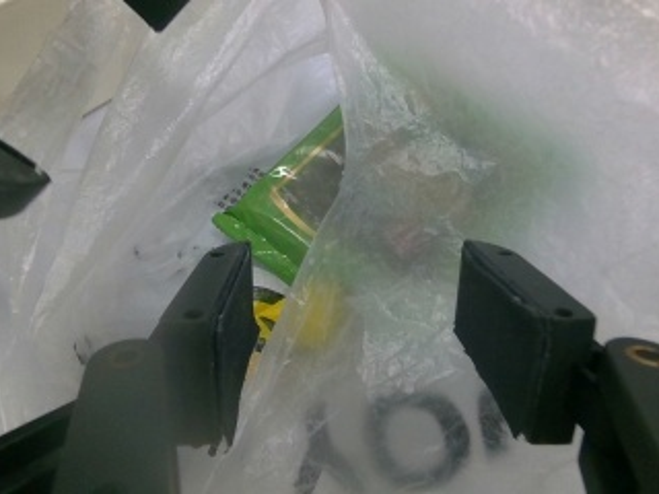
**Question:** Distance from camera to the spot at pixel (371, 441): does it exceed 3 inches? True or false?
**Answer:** True.

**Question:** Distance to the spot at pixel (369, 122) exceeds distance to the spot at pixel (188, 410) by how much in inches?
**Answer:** Approximately 6.1 inches.

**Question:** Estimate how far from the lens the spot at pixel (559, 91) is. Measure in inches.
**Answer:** Approximately 10.0 inches.

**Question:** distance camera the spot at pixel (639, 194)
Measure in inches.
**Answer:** Approximately 8.9 inches.

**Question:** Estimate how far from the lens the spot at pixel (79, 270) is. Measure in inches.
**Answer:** Approximately 8.2 inches.

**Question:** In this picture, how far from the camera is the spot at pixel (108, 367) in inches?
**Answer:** Approximately 2.5 inches.

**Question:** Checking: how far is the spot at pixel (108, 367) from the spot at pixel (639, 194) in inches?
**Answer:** Approximately 9.9 inches.

